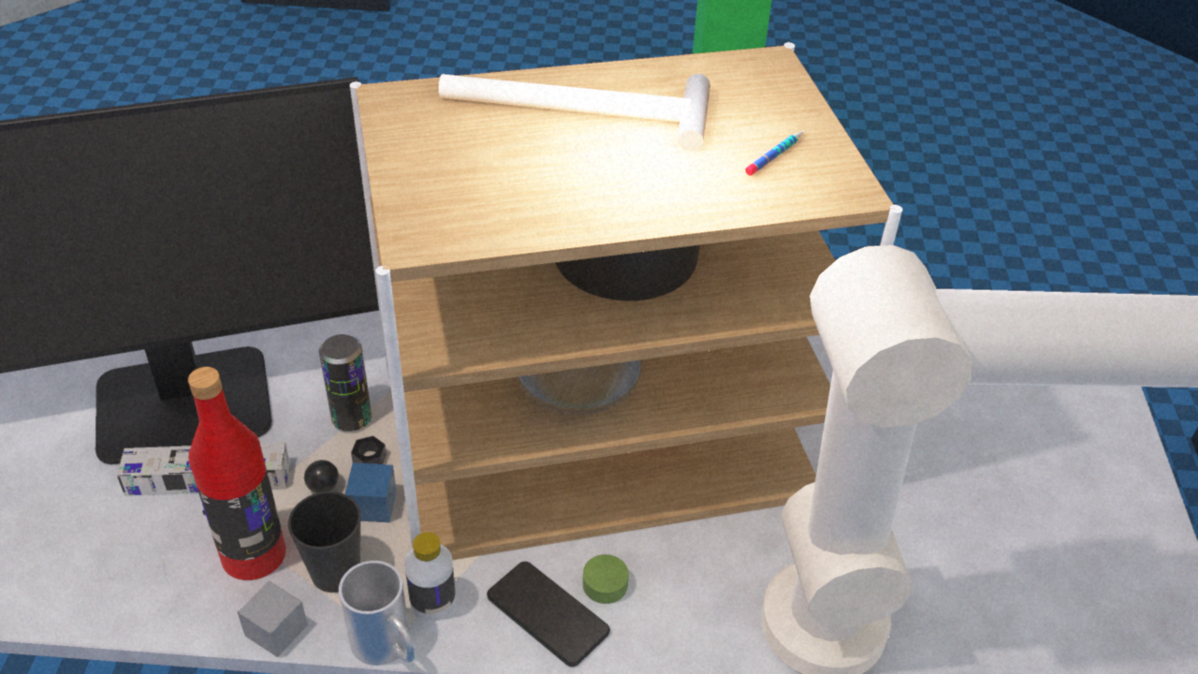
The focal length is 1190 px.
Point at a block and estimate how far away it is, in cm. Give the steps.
Location: (372, 490)
Opposite edges: (369, 520), (372, 463)
Span in pixels = sqrt((372 - 369)^2 + (520 - 463)^2) = 57 px
Physical span ≈ 6.9 cm
Depth = focal length * physical span / span in pixels = 1190 * 6.9 / 57 = 144.1 cm
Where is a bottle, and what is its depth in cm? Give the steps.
Location: (430, 578)
Opposite edges: (406, 579), (453, 573)
Span in pixels = sqrt((453 - 406)^2 + (579 - 573)^2) = 47 px
Physical span ≈ 5.2 cm
Depth = focal length * physical span / span in pixels = 1190 * 5.2 / 47 = 131.7 cm
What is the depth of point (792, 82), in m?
1.351
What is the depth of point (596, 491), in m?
1.485
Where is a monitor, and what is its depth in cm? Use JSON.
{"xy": [179, 244], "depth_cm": 141.0}
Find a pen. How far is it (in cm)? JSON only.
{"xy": [772, 153], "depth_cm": 123.3}
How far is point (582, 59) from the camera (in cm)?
397.6
